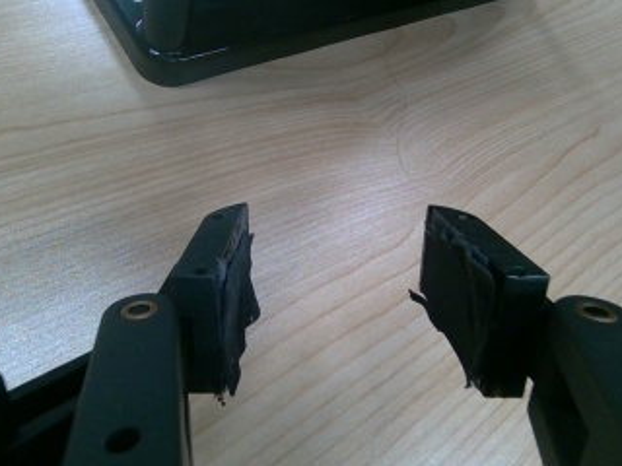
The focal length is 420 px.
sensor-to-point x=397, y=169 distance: 0.182 metres
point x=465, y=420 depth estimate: 0.147 metres
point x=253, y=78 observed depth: 0.175 metres
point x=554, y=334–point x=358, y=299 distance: 0.085 metres
